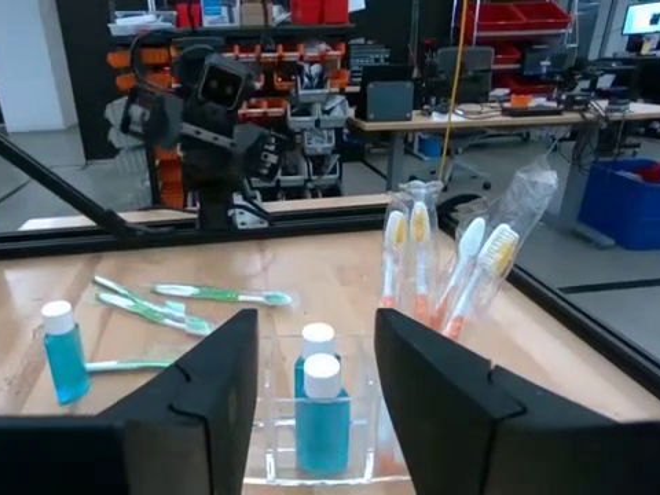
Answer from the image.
Determine the physical width of the white cap at x=321, y=365. Measure in cm. Round it. Number only. -> 2
Need depth of the small blue bottle at x=65, y=349 from the camera. Measure in cm. Round it. Number only. -> 37
Find the distance between the toothbrush at x=501, y=245 and the small blue bottle at x=65, y=349. Measure in cm. Round it. Number only. -> 34
